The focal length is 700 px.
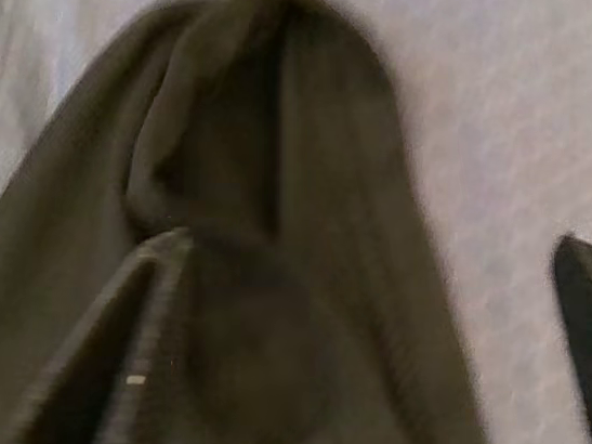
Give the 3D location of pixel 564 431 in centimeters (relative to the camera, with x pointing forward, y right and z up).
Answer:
(16.3, 6.5, -5.1)

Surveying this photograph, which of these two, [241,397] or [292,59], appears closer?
[241,397]

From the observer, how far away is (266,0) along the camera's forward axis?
177 mm

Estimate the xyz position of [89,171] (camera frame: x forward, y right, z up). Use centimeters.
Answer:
(17.2, -5.0, 1.2)

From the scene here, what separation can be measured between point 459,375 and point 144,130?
9.6cm

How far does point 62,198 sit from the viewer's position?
6.65 inches

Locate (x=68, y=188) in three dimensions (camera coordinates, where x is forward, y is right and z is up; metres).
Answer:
(0.170, -0.055, 0.008)

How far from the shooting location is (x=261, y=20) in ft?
0.581

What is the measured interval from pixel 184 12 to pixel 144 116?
0.030 meters

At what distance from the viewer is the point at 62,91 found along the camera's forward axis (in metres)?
0.184

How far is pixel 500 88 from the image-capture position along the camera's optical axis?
0.186 meters

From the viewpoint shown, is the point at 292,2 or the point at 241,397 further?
the point at 292,2

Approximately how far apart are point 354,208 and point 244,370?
5.3 centimetres

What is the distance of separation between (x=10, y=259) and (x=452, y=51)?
124mm

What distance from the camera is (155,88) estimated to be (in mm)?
173

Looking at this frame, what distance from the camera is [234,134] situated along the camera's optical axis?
17.7cm

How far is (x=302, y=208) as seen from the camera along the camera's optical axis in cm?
17.3

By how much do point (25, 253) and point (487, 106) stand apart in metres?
0.122

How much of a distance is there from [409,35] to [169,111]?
69 mm

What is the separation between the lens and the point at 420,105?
18.6 cm
